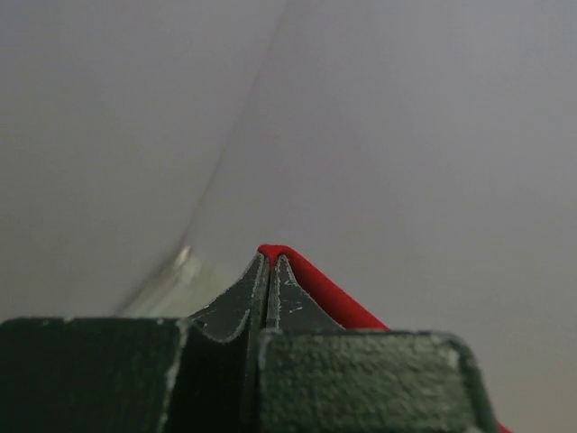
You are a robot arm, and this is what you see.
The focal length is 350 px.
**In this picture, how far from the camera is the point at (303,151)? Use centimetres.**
52.3 centimetres

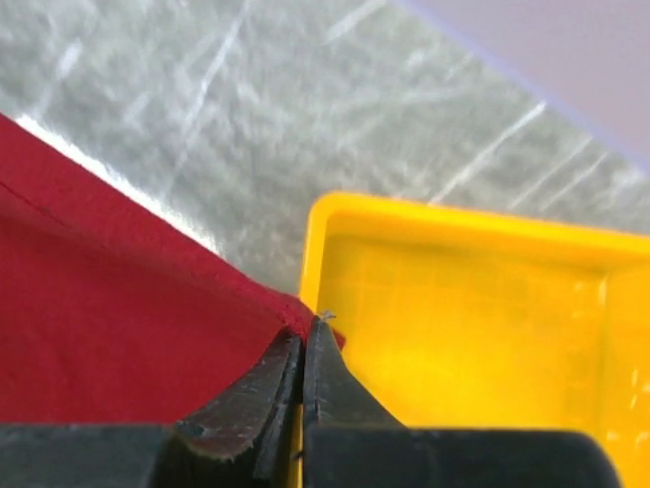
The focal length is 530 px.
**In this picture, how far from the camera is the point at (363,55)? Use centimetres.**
41.0 centimetres

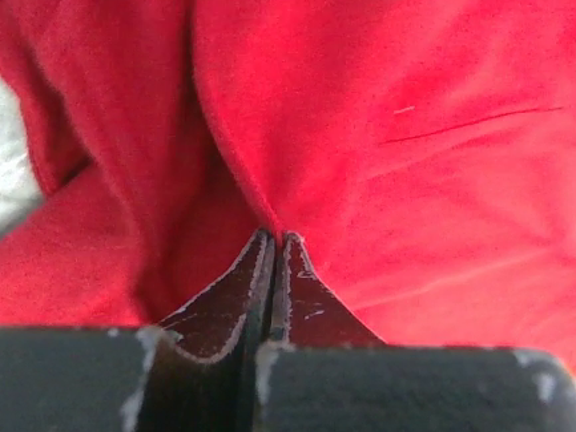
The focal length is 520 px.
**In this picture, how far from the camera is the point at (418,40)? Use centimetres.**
17.5 centimetres

